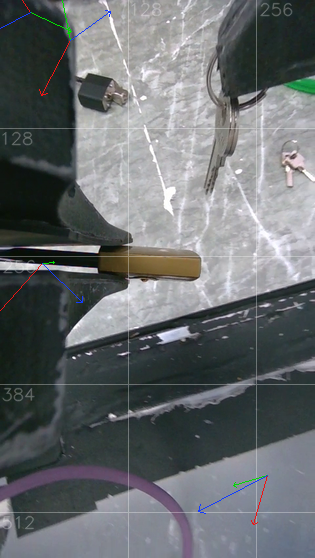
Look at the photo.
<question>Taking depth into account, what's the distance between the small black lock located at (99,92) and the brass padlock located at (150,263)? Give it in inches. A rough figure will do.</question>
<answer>11 inches</answer>
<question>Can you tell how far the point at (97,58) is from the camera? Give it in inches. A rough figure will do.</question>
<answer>13 inches</answer>
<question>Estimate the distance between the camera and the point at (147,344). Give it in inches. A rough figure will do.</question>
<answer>10 inches</answer>
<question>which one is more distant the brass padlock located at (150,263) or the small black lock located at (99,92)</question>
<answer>the small black lock</answer>
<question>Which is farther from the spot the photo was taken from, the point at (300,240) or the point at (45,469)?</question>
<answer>the point at (300,240)</answer>
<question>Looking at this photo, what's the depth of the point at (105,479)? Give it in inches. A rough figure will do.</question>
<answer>9 inches</answer>
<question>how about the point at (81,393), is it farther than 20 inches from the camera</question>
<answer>no</answer>
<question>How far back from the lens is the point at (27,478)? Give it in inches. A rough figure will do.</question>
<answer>9 inches</answer>
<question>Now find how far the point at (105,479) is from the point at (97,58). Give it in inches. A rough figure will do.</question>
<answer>18 inches</answer>
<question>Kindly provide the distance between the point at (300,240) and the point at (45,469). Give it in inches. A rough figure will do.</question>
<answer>13 inches</answer>
